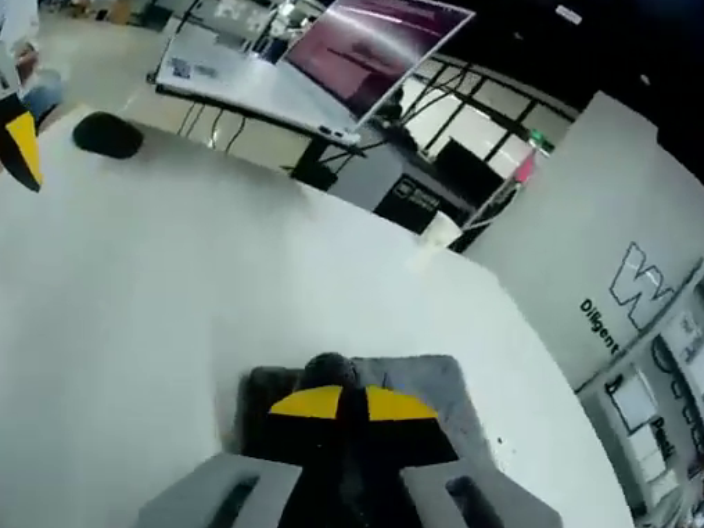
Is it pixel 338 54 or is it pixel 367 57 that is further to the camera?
pixel 338 54

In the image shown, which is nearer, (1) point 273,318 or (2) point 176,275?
(2) point 176,275

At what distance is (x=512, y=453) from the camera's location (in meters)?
0.29

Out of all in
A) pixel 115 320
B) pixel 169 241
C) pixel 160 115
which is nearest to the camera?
pixel 115 320

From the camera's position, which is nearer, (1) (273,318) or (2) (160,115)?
(1) (273,318)

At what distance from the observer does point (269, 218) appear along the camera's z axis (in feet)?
1.18

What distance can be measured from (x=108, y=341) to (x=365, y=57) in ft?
1.46

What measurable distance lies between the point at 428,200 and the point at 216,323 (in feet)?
7.43

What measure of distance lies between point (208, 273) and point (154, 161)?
0.605 ft

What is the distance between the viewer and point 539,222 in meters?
2.15

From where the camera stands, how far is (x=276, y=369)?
0.19 meters

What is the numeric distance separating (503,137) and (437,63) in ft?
7.32

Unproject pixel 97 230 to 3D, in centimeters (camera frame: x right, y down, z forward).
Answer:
(-21.6, -2.6, 17.9)

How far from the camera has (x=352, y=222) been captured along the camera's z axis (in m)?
0.51

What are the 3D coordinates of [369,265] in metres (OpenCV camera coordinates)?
(0.025, 0.002, 0.430)

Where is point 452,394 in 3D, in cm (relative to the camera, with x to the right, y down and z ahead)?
(10.1, 13.1, 26.3)

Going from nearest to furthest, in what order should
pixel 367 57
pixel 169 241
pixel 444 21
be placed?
pixel 169 241 → pixel 444 21 → pixel 367 57

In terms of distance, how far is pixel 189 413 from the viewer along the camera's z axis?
14.5 centimetres

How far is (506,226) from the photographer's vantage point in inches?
92.91

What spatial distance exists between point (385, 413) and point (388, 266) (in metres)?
0.39

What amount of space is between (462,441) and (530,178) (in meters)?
2.64

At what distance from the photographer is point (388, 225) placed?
614 mm

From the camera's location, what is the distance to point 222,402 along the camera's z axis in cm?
16.7
